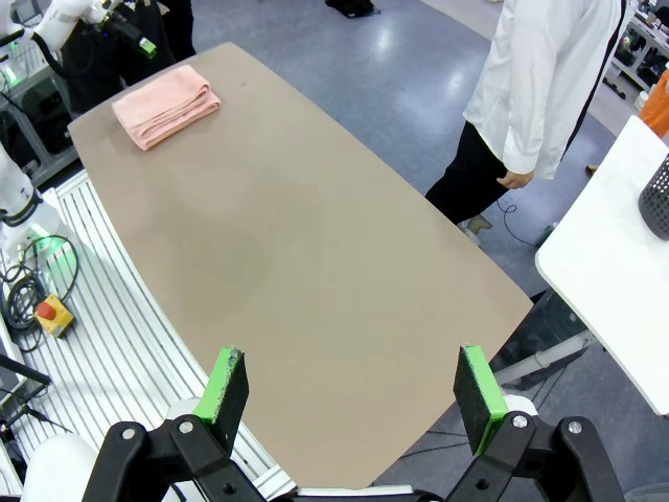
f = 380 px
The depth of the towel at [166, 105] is 3.0 feet.
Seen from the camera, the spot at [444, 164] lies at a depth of 6.8 feet.
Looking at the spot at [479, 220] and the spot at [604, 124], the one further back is the spot at [604, 124].
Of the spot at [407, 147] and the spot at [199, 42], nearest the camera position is the spot at [407, 147].
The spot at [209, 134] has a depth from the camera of 2.9 feet.
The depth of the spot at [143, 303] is 2.7 feet.
